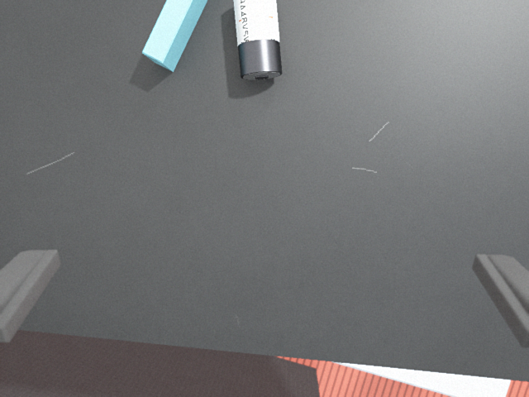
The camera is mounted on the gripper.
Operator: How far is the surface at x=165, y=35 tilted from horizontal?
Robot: 0°
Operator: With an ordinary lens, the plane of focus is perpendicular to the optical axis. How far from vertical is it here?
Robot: 85°
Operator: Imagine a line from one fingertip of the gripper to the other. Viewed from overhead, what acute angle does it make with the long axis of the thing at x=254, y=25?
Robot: 84°
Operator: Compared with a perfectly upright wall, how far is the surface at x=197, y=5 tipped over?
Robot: 0°
